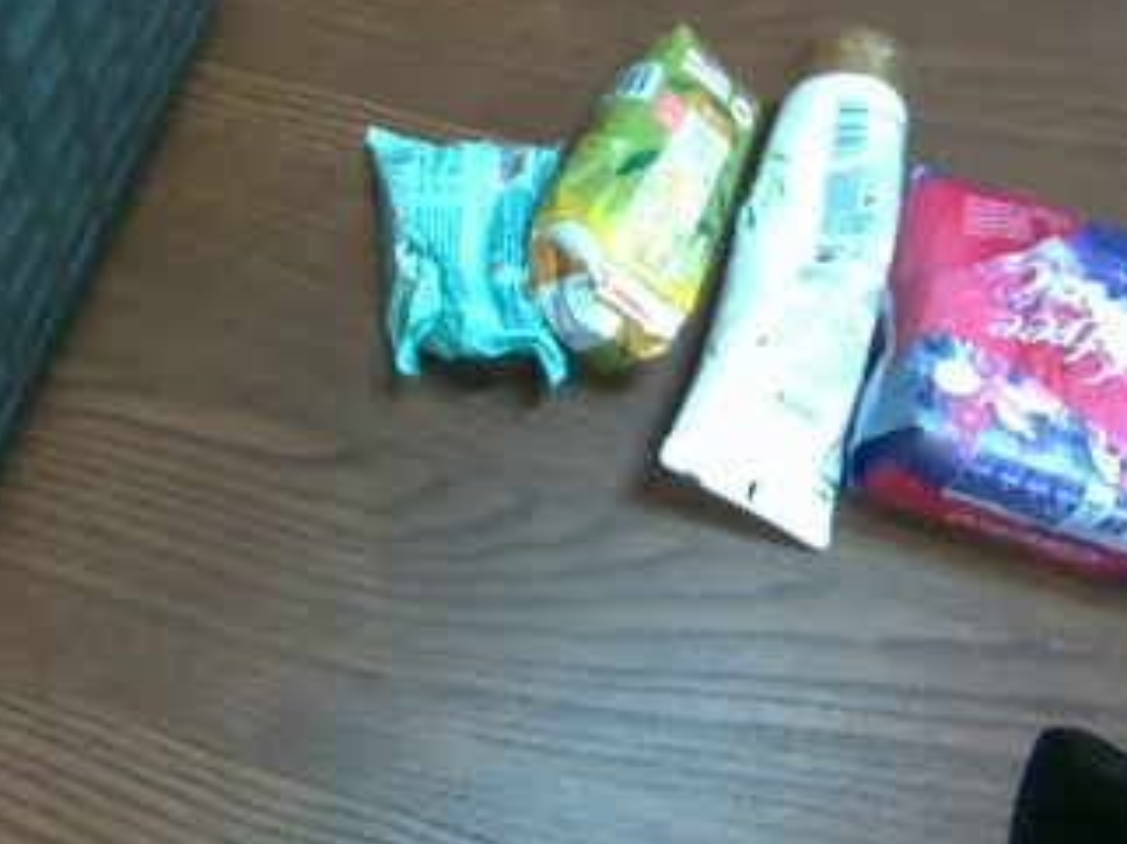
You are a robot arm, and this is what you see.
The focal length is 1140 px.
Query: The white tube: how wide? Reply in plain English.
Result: roughly 5.7 cm
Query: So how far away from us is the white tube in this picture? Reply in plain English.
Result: That's 40.6 cm.
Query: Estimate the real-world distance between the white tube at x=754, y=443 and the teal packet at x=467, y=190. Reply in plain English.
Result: Around 14.8 cm, point to point.
